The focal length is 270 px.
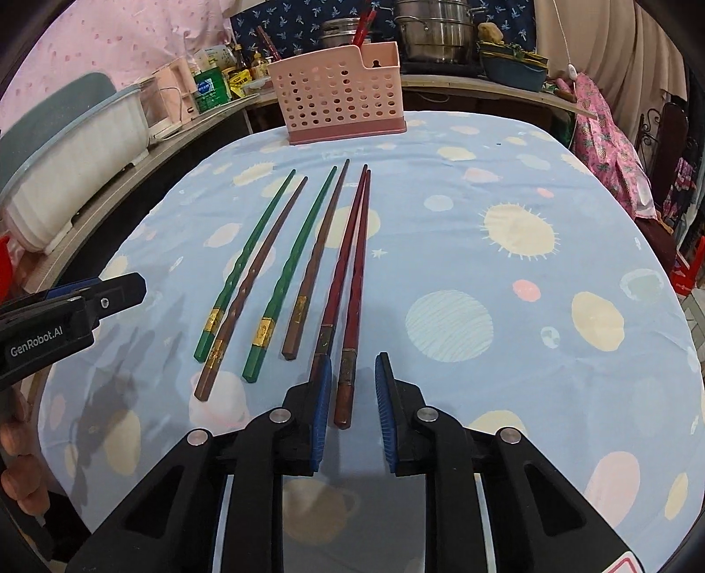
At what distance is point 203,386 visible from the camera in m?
0.14

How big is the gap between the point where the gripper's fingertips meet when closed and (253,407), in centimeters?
6.0

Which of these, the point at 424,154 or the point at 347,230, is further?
the point at 424,154

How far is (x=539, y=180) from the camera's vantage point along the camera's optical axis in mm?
223

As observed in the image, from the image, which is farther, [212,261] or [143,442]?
[212,261]

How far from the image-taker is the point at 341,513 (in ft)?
0.31

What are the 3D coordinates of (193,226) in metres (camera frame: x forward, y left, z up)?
(0.268, 0.185, 0.080)

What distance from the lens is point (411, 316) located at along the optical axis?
5.98 inches

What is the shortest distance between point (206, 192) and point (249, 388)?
0.31 metres

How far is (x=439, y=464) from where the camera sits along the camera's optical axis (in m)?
0.06

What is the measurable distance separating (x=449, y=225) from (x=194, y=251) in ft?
0.77

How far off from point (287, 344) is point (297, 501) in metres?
0.09

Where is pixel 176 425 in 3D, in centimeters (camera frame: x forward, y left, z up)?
(12.8, 11.0, -7.9)

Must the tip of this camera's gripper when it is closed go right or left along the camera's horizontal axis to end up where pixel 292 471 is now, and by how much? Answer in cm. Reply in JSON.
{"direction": "left", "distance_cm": 1.8}

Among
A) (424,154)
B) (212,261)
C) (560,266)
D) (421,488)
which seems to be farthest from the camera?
(424,154)

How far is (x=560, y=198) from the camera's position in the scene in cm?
20.1

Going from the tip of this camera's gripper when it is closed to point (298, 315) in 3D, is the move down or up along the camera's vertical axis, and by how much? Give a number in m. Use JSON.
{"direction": "up", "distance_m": 0.025}

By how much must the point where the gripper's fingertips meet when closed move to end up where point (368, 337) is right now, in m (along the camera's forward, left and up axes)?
(0.019, -0.007, 0.014)

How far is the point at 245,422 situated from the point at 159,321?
5.03 inches

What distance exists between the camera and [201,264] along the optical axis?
21.8cm

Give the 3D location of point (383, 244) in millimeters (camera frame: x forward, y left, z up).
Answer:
(192, -21, 37)

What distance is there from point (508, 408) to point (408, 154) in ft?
0.92

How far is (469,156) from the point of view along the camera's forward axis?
26.7 centimetres

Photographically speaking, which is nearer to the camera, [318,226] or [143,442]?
[143,442]

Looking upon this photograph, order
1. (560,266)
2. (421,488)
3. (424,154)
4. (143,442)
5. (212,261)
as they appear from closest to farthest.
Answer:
(421,488) < (143,442) < (560,266) < (212,261) < (424,154)

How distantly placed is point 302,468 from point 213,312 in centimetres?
14.4

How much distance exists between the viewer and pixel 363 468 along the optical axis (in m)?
0.11
